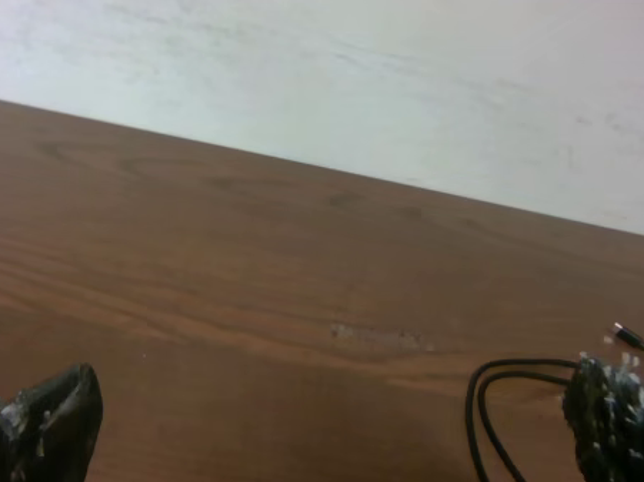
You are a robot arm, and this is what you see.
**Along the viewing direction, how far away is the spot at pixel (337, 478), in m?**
About 0.256m from the camera.

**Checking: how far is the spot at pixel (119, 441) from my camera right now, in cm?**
The spot at pixel (119, 441) sits about 25.1cm away.

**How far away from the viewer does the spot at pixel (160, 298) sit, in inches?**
The camera is 13.7in from the spot at pixel (160, 298).

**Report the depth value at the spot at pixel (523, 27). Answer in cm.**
About 51.6cm.

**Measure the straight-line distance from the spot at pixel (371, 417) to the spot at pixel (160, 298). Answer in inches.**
Best guess: 6.9in.

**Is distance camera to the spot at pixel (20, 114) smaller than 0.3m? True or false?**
False

